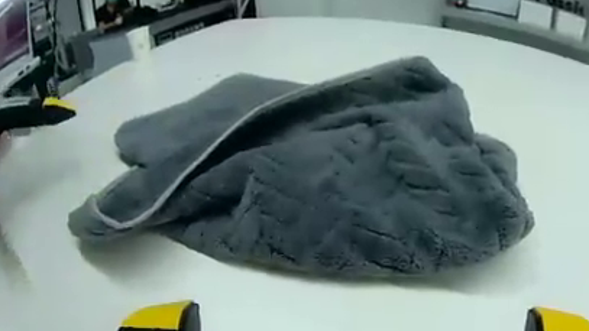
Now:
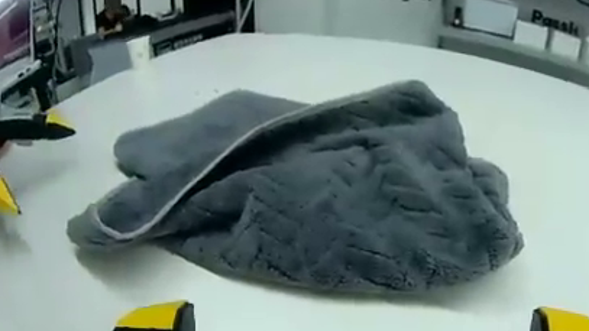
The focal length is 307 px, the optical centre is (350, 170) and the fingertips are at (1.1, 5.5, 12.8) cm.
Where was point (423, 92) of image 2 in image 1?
[427, 68]
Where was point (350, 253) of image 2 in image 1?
[355, 232]
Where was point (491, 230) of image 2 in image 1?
[500, 208]
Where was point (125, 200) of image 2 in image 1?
[126, 189]
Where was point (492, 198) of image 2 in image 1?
[501, 176]
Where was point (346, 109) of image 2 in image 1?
[349, 86]
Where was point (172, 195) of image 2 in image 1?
[172, 180]
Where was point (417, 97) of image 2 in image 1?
[421, 73]
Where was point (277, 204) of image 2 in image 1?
[276, 183]
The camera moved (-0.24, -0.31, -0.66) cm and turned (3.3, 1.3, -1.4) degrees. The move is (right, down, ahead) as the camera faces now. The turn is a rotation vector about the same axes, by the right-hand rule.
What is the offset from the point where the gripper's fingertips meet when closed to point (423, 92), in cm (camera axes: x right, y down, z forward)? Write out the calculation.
In image 1: (427, 68)
Lens distortion: small
Corrected for the turn = (427, 68) rotated by (-3.3, -1.3, 1.4) degrees = (421, 90)
Disparity in x = 421 - 423 = -2 px, too small to triangulate
Depth by eye: about 27.1 cm
Right of the camera: about 6.7 cm
Down from the camera: about -7.2 cm
Offset = (right, down, depth) - fingertips = (6.7, -7.2, 27.1) - (1.1, 5.5, 12.8) = (5.6, -12.7, 14.3) cm
Between the fingers? no
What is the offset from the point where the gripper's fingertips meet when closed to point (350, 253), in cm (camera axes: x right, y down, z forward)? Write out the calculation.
In image 1: (355, 232)
Lens distortion: small
Corrected for the turn = (355, 232) rotated by (-3.3, -1.3, 1.4) degrees = (346, 251)
Disparity in x = 346 - 350 = -4 px, too small to triangulate
Depth by eye: about 17.3 cm
Right of the camera = (x - centre x) * depth / focal length = (350 - 350) * 17.3 / 307 = 0.0 cm
Down from the camera = (y - centre y) * depth / focal length = (253 - 170) * 17.3 / 307 = 4.7 cm
Offset = (right, down, depth) - fingertips = (0.0, 4.7, 17.3) - (1.1, 5.5, 12.8) = (-1.1, -0.8, 4.5) cm
Between the fingers? no
